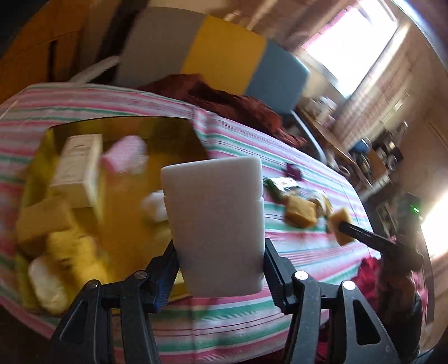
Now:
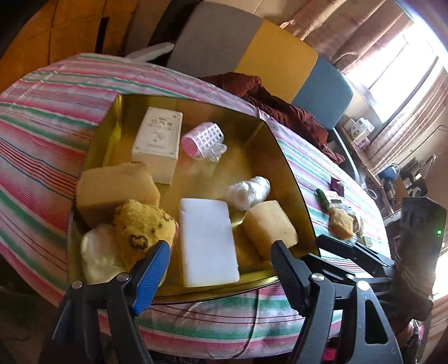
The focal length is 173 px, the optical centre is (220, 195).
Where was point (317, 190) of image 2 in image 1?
[266, 181]
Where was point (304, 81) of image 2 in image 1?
[254, 70]
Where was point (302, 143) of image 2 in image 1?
[249, 133]
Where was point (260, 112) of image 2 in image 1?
[199, 110]
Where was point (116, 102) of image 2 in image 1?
[46, 136]
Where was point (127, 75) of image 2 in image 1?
[67, 101]
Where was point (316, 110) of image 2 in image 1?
[271, 96]
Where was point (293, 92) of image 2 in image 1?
[244, 82]
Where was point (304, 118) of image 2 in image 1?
[252, 107]
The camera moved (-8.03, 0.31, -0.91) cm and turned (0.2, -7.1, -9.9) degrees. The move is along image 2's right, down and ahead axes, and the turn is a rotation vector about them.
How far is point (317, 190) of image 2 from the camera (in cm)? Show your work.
In image 1: (266, 181)
Lens distortion: too large to triangulate
Estimated depth ~ 36.2 cm
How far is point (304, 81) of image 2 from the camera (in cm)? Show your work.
In image 1: (254, 70)
Lens distortion: too large to triangulate
Estimated depth ~ 74.5 cm
